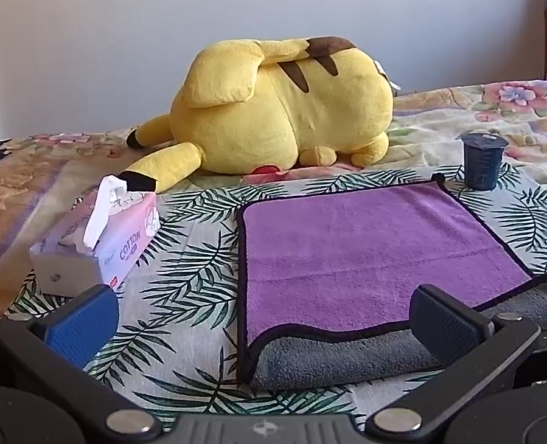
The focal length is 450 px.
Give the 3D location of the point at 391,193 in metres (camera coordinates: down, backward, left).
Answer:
(-0.037, -0.586, -0.156)

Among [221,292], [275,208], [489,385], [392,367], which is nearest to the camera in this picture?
[489,385]

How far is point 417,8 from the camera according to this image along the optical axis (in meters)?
1.594

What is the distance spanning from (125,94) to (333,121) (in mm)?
1234

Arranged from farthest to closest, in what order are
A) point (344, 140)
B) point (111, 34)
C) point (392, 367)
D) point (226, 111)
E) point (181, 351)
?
point (111, 34) > point (344, 140) > point (226, 111) > point (181, 351) > point (392, 367)

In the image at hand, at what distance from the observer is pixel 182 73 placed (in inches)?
65.96

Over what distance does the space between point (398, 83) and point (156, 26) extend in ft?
3.255

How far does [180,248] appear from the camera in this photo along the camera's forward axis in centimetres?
51.0

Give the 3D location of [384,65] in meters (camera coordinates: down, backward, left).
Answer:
(-0.618, -1.701, -0.447)

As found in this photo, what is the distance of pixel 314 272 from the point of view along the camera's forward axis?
0.443m

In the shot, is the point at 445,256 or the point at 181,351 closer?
the point at 181,351

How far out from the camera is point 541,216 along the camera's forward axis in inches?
19.81

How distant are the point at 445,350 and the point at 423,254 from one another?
35.6 centimetres

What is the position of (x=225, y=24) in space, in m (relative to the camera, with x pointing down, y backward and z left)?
(-0.747, -1.594, 0.182)

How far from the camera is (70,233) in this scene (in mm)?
425

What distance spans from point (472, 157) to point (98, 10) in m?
1.527

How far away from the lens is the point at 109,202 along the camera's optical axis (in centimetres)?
46.1

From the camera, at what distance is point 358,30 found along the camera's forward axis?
64.23 inches

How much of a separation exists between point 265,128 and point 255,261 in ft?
1.012

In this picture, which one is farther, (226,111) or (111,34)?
(111,34)

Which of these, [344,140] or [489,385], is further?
[344,140]

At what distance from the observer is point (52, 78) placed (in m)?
1.631

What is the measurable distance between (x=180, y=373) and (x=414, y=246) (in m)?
0.274
